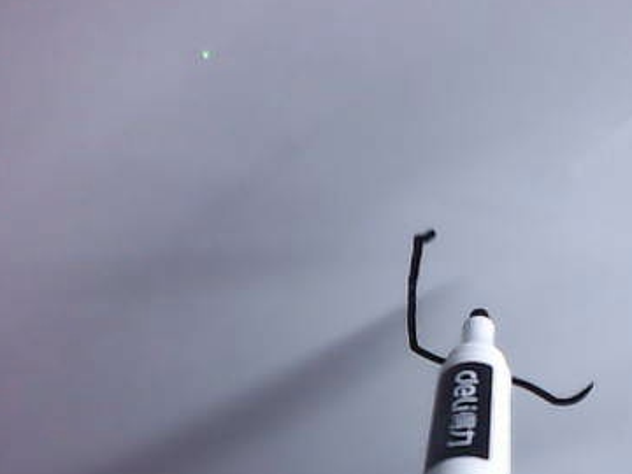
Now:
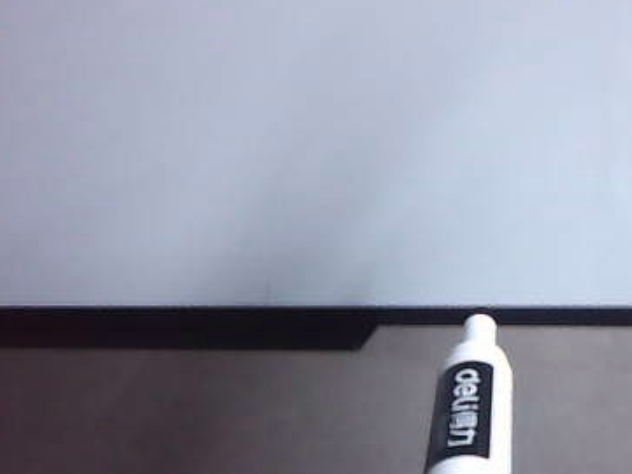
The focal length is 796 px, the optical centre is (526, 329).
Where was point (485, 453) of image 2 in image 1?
moved
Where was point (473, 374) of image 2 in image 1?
moved
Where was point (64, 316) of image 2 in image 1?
out of view
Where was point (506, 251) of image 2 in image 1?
out of view
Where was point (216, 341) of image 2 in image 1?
out of view
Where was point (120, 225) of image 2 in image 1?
out of view
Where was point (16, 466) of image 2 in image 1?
out of view
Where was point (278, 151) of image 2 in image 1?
out of view
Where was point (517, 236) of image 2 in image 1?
out of view
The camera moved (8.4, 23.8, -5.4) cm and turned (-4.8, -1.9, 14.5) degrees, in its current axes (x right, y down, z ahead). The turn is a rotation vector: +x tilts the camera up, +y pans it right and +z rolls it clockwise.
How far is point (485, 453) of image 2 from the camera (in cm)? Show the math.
In image 1: it moved, so can't triangulate
Estimated depth ≈ 13.0 cm
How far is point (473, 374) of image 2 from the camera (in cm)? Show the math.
In image 1: it moved, so can't triangulate
Estimated depth ≈ 14.9 cm
